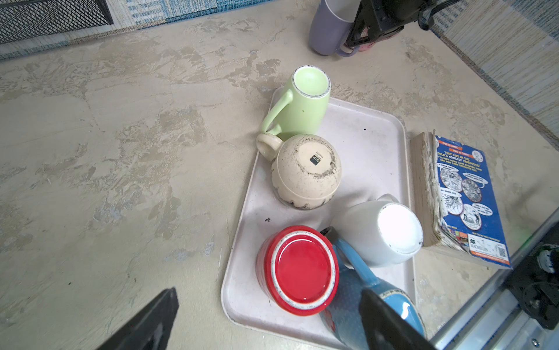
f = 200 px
<question>From the viewpoint of someone looking back toward the camera, is the cream mug near 303,158 left of the book?
[1] no
[2] yes</question>
<answer>[1]</answer>
<question>When a scanner sweeps this picture from top to bottom, does it reach the red mug near 297,272 later than the book?
[1] yes
[2] no</question>
<answer>[1]</answer>
<question>Suppose a straight sweep across the picture passes the book and then the cream mug near 303,158. Does it end on the right or left side?
[1] left
[2] right</question>
<answer>[1]</answer>
<question>If a depth image from this camera shows near things brighter, would the book appear darker than the red mug near 297,272?
[1] yes
[2] no</question>
<answer>[1]</answer>
